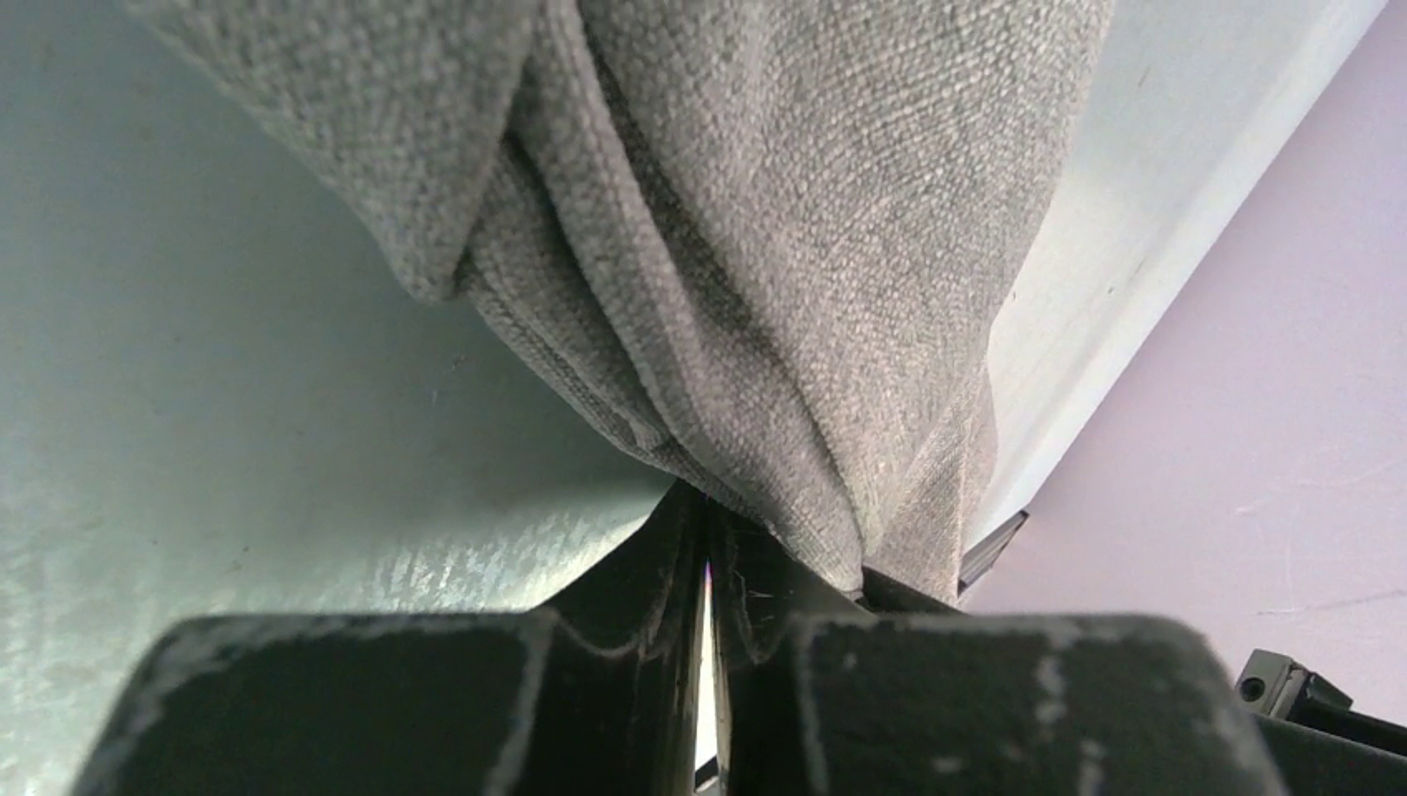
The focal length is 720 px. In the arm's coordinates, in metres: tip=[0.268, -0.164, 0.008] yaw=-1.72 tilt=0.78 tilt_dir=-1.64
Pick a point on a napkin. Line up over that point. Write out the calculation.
Napkin: pixel (747, 249)
Spot straight below the gripper: (688, 477)
Offset right in the image ≈ -0.008 m (as if seen from straight overhead; perspective puts the point's pixel right of the landing spot)
Offset up in the image ≈ 0.072 m
Image right, in the arm's axes = (cos(yaw), sin(yaw)) = (cos(-1.72), sin(-1.72)) = (-0.149, -0.989)
Image up, in the arm's axes = (-sin(yaw), cos(yaw)) = (0.989, -0.149)
Move = offset right · image right + offset up · image up = -0.008 · (-0.149, -0.989) + 0.072 · (0.989, -0.149) = (0.072, -0.003) m
New position = tip + move = (0.268, -0.164) + (0.072, -0.003) = (0.340, -0.167) m
Length of the move = √(0.072² + (-0.003)²) = 0.072 m
Lined up before the move (within 0.02 m)? 0.072 ≥ 0.02, so no
